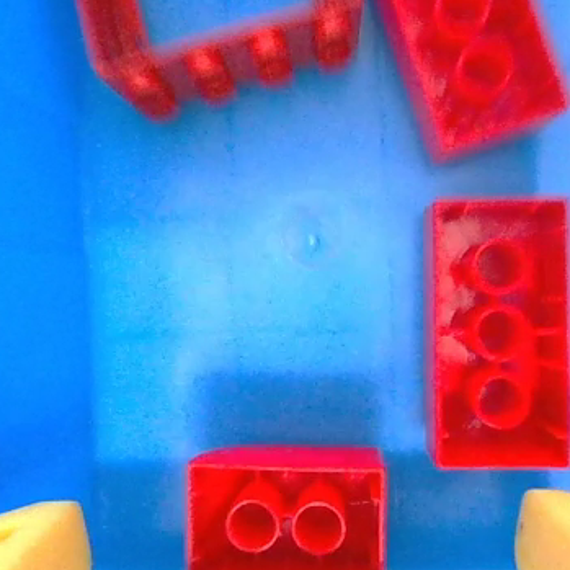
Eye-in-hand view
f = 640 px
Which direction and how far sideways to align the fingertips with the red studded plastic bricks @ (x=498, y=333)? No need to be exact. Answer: right: 5 cm
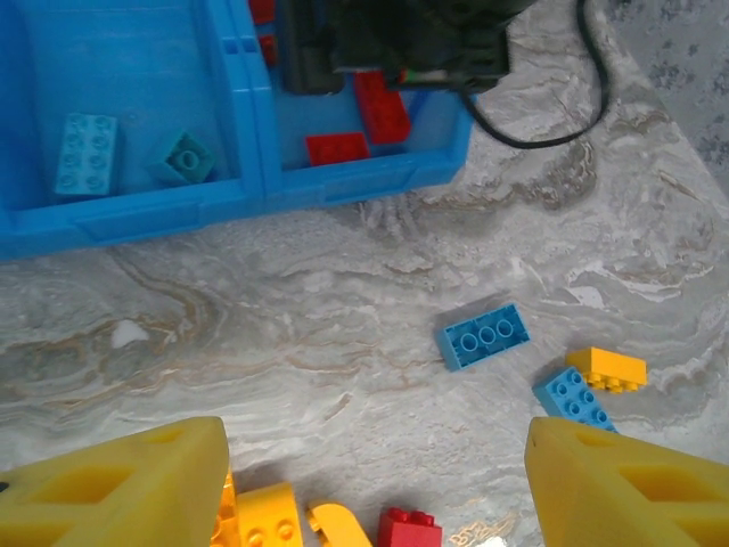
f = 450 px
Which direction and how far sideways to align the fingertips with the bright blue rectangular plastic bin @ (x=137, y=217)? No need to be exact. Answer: left: 15 cm
